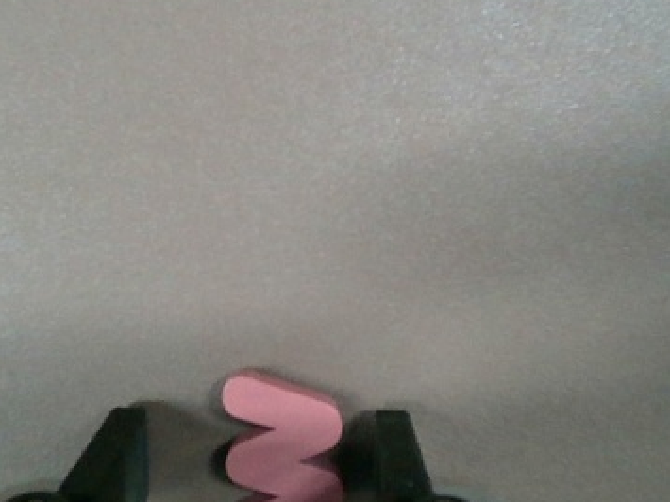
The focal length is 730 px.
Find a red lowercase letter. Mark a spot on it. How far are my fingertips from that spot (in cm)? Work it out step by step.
Where the fingertips would meet: pixel (260, 467), depth ≈ 16.4 cm
Red lowercase letter: pixel (285, 484), depth ≈ 14.8 cm
Ahead = object depth - fingertip depth = 14.8 - 16.4 = -1.6 cm
Right of the fingertips ≈ 0.6 cm
Down from the fingertips ≈ -0.3 cm
Distance = sqrt(ahead^2 + right^2 + down^2) = sqrt((-1.6)^2 + 0.6^2 + (-0.3)^2) = 1.7 cm
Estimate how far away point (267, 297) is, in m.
0.156
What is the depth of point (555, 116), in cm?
15.9
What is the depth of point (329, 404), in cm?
14.9
